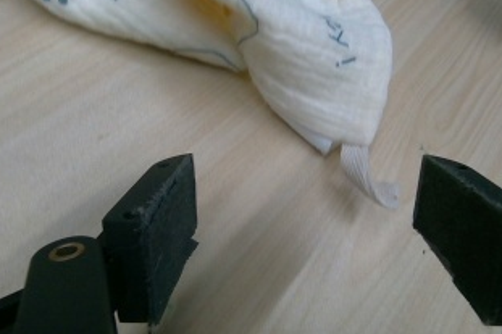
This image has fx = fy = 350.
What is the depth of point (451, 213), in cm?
8.5
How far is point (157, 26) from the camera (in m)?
0.131
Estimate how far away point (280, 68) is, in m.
0.125
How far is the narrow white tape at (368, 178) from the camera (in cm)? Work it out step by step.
True span ≈ 3.4 cm
Edges: (343, 143), (393, 209)
Span in pixels = √((393 - 343)² + (209 - 143)²) = 83 px
Distance from the camera = focal length · true span / span in pixels = 350 · 3.4 / 83 = 14.3 cm
